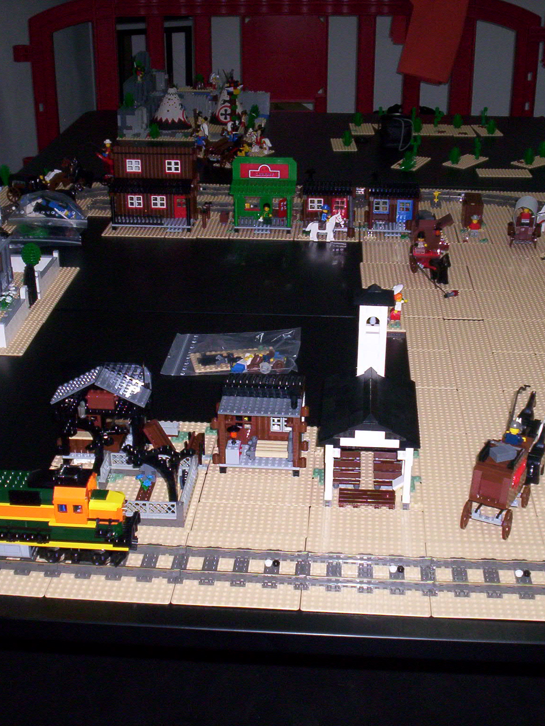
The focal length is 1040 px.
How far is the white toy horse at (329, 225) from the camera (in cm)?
203.3
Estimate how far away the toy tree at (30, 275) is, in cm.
179.0
